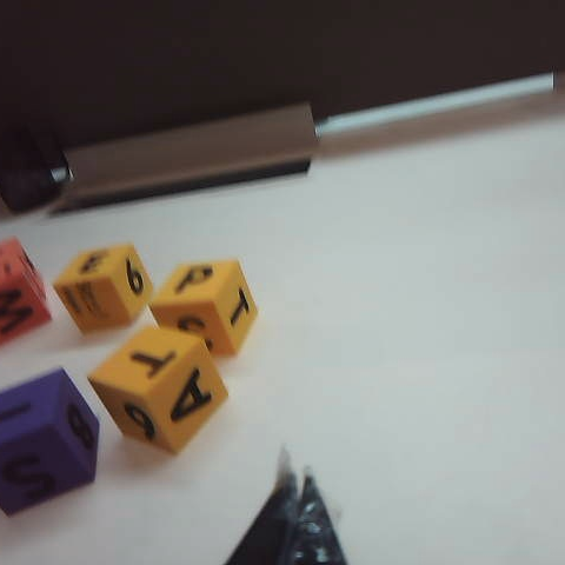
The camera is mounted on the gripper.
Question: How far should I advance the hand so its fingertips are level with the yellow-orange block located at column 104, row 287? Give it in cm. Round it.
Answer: 30cm or so.

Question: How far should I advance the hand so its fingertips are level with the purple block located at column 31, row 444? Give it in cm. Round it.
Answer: 14cm or so.

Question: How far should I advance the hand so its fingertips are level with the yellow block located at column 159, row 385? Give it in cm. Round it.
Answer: 16cm or so.

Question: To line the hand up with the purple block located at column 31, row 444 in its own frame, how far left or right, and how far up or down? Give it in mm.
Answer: Shift 168mm to the left and 149mm down.

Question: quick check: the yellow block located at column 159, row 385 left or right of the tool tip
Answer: The yellow block located at column 159, row 385? left.

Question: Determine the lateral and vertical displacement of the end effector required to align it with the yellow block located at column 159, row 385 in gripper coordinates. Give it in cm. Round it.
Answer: Go 10cm to the left and 13cm down.

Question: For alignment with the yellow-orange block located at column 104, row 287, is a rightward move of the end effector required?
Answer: nope

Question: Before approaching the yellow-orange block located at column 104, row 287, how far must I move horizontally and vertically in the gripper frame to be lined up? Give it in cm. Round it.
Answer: You'd move 19cm to the left and 15cm down.

